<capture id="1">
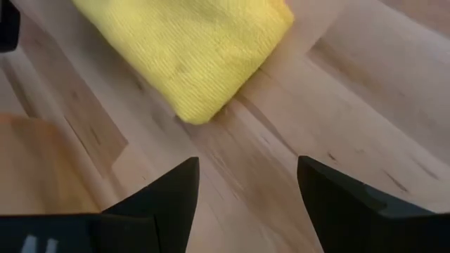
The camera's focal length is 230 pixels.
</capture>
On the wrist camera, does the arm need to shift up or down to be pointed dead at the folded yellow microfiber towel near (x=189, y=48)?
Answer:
Up
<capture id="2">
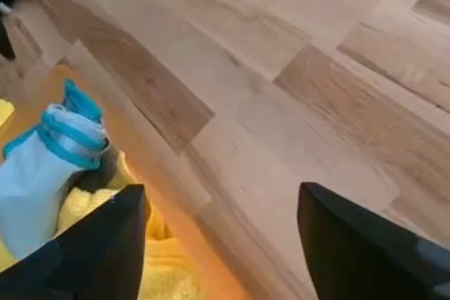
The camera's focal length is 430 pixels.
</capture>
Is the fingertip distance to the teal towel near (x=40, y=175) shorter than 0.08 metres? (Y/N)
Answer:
N
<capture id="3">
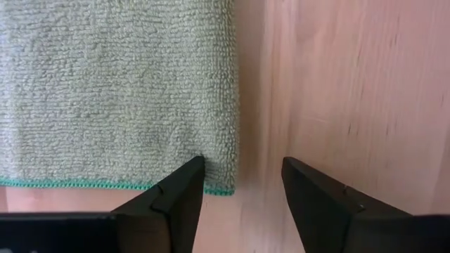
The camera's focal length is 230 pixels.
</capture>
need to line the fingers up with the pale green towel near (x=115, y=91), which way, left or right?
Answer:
Left
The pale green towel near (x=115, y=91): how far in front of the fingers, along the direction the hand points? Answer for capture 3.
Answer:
Approx. 0.010 metres
